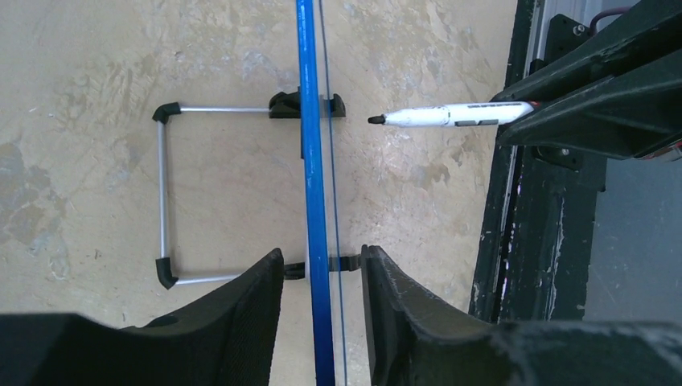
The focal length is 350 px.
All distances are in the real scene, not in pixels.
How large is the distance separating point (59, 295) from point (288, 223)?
18.6cm

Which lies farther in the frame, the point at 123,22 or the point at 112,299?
the point at 123,22

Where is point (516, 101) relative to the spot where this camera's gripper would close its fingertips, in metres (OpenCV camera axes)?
(0.089, -0.069, 0.014)

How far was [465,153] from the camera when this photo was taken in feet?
1.270

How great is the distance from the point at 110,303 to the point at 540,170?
0.456 metres

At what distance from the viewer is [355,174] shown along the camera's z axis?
0.347 metres

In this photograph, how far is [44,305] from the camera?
0.860 feet

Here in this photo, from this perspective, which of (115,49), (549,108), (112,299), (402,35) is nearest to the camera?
(549,108)

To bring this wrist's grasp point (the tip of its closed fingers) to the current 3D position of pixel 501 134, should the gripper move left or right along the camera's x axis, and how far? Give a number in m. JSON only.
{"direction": "right", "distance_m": 0.089}

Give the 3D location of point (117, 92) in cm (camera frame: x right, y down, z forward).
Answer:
(-19.9, -9.0, 29.6)

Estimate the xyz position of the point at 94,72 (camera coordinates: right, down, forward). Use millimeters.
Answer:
(-217, -106, 293)

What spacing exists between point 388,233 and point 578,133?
8.17 inches

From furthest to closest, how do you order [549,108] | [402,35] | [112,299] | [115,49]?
[402,35] → [115,49] → [112,299] → [549,108]

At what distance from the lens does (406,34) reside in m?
0.386

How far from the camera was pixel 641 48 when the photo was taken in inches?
5.74

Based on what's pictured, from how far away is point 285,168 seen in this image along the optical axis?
1.076 feet

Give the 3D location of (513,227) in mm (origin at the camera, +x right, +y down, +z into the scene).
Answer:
(189, 36, 390)

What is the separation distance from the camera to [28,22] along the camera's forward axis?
286 millimetres

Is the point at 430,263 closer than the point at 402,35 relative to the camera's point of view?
Yes

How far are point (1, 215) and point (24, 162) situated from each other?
1.71 inches

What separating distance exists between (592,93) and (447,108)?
0.061m

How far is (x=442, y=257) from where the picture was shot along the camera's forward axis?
14.26 inches

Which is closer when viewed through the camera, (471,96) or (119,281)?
(119,281)

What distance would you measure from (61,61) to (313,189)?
1.024 feet

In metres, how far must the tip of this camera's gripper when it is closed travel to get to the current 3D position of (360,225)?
0.194

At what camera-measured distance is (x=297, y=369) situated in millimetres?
306

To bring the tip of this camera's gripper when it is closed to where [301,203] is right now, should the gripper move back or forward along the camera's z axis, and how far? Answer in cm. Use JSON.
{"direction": "forward", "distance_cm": 17.9}
